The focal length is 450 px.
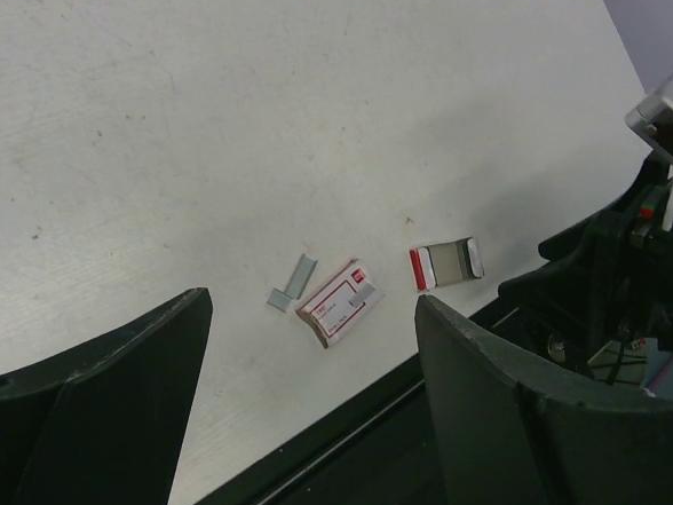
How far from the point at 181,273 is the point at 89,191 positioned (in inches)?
3.34

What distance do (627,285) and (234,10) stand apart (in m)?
0.36

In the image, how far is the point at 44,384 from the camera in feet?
0.23

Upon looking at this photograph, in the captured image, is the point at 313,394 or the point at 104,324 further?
the point at 313,394

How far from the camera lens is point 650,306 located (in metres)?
0.27

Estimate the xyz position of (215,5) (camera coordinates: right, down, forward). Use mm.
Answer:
(-101, -206, 369)

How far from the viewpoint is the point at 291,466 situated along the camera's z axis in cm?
34.3

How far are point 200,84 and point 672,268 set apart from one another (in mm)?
347

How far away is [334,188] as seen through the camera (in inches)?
15.25

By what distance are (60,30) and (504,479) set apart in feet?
1.27

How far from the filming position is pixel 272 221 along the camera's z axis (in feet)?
1.19

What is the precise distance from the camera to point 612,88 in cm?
56.2

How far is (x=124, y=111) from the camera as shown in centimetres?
32.8

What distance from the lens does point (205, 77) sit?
35.6 cm

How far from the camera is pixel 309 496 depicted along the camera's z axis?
34.3 cm

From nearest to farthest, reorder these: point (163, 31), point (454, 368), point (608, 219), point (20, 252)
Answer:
point (454, 368) → point (608, 219) → point (20, 252) → point (163, 31)

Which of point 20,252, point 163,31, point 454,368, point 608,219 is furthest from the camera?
point 163,31

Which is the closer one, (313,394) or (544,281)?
(544,281)

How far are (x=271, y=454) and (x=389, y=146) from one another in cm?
28.0

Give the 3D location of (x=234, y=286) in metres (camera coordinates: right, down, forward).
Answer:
(-0.078, 0.026, 0.341)

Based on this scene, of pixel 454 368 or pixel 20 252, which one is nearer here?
pixel 454 368

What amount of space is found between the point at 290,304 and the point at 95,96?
21.1cm

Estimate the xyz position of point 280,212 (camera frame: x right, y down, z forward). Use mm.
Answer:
(-45, -32, 365)
